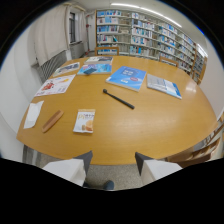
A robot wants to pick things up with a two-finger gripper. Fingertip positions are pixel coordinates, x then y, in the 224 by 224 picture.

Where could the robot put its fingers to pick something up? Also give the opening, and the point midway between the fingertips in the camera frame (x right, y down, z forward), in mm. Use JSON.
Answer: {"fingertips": [[74, 120], [96, 121]], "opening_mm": 87, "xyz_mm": [-101, 32, 315]}

